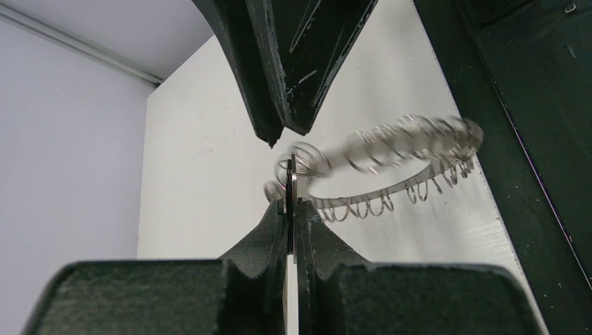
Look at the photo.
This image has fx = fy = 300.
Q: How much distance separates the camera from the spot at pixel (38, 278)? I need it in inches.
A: around 21.3 in
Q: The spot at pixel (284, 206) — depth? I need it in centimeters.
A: around 12.8 cm
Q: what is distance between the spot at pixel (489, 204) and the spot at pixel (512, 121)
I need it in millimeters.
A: around 83 mm
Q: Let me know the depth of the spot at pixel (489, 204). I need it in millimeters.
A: around 282 mm
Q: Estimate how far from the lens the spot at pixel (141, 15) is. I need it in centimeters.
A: around 70.5 cm
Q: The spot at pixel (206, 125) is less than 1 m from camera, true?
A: yes
